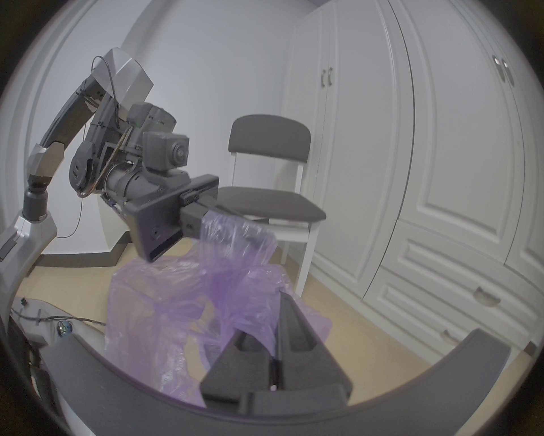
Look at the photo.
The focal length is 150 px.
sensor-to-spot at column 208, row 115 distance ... 82 cm
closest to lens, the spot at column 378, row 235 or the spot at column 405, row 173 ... The spot at column 405, row 173
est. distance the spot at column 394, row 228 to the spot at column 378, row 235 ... 7 cm
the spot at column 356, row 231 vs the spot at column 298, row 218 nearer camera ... The spot at column 298, row 218
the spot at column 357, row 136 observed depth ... 48 cm
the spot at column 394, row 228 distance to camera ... 40 cm
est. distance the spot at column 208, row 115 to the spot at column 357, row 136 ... 92 cm
